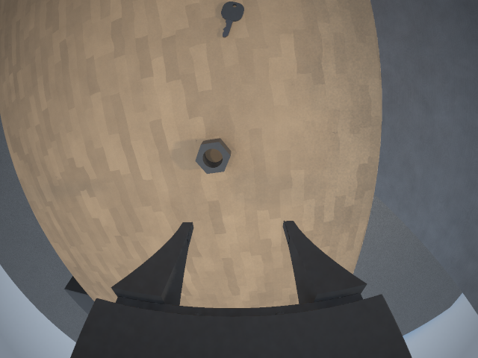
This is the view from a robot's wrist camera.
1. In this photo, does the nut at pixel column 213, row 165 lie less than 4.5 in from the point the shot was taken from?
No
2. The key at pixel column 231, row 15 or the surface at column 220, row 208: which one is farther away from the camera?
The surface at column 220, row 208.
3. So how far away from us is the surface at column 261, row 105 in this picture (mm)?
Close to 202 mm.
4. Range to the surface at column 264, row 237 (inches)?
About 10.7 in from the camera.
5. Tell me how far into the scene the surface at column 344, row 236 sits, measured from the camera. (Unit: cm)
Roughly 27.6 cm.
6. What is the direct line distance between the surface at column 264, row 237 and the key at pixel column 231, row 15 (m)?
Best guess: 0.268 m.
